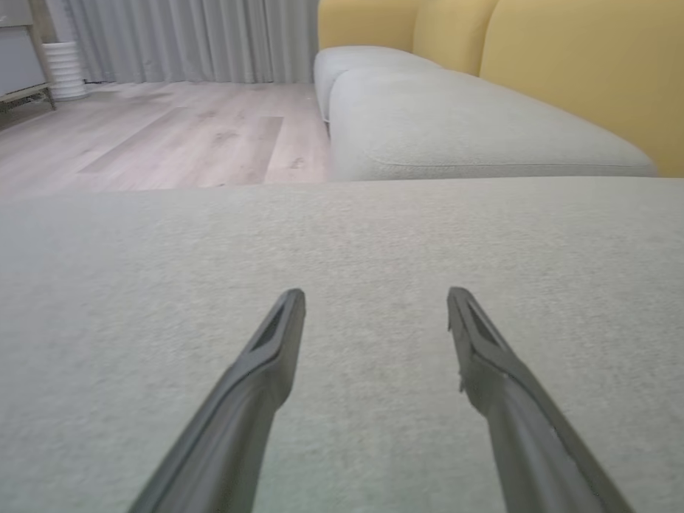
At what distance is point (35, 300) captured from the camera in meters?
0.218

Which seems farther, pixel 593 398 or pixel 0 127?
pixel 0 127

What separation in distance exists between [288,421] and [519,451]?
0.107 metres

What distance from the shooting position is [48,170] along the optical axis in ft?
4.867

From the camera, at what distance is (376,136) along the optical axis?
631mm

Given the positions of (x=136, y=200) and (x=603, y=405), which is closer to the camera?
(x=603, y=405)

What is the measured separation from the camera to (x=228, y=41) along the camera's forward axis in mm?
3154

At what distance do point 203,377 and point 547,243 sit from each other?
23.3 centimetres

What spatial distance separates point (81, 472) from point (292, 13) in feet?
11.851

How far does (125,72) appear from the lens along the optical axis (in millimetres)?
3257

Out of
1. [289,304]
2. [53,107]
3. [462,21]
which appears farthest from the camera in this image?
[53,107]

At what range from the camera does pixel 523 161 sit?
556 millimetres

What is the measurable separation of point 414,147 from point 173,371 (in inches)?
19.81

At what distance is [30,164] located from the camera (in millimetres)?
1554

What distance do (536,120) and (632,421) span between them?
66.7cm

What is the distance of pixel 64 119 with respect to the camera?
2187 millimetres

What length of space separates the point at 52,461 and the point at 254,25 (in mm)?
3624

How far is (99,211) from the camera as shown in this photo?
32.8 cm

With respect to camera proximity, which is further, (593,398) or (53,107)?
(53,107)

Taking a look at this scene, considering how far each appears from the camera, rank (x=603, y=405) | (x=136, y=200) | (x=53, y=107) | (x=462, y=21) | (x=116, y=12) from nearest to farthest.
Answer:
(x=603, y=405) < (x=136, y=200) < (x=462, y=21) < (x=53, y=107) < (x=116, y=12)

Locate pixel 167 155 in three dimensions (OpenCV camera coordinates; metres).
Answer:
(-0.750, -0.436, 1.626)

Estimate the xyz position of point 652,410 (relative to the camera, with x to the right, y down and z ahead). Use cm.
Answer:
(13.6, 6.7, 14.0)

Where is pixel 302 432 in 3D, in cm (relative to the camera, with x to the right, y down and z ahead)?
(-1.6, 7.0, 14.2)
